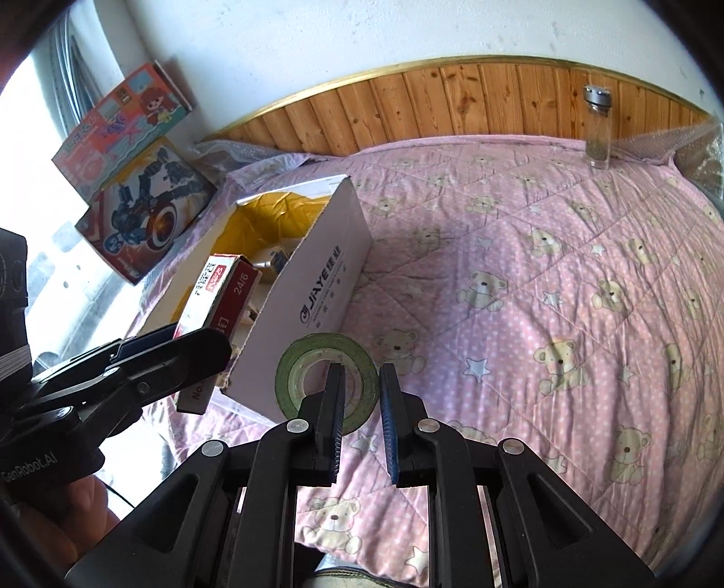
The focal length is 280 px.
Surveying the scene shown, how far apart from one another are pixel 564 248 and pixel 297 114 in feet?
2.487

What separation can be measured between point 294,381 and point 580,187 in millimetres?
555

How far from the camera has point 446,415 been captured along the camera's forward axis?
0.233m

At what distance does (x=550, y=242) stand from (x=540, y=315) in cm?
12.8

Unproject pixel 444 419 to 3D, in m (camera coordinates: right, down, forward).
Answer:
(0.079, 0.110, 0.232)

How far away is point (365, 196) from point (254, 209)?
224 millimetres

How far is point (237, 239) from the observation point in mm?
450

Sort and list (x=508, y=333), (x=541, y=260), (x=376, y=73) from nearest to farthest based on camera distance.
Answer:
(x=508, y=333) → (x=541, y=260) → (x=376, y=73)

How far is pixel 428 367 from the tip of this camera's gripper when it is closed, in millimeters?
162

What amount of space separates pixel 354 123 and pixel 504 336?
0.675m

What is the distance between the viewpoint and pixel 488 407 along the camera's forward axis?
223 mm

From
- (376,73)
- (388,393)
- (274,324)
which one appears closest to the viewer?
(388,393)

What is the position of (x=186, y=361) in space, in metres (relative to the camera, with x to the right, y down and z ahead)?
(-0.063, 0.023, 0.087)

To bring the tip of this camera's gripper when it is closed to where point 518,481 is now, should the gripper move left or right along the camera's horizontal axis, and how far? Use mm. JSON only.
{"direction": "right", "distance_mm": 39}

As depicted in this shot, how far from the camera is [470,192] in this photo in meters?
0.441

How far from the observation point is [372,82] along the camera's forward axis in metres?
0.542

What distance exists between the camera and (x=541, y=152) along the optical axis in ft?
1.552

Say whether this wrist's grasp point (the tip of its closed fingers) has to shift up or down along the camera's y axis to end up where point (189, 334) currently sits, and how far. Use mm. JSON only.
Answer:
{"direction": "up", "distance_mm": 24}

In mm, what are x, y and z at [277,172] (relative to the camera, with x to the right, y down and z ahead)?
(-254, -402, 787)

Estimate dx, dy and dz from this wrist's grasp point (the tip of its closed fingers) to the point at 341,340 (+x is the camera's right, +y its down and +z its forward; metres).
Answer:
(-0.009, -0.019, -0.007)

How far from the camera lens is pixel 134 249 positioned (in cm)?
65.5

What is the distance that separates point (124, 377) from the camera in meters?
0.069

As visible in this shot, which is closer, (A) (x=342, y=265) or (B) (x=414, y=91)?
(A) (x=342, y=265)

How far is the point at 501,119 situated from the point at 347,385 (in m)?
0.704

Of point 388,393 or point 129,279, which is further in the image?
point 129,279

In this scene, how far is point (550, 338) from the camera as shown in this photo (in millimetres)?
240

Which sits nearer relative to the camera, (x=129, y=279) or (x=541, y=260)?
(x=541, y=260)
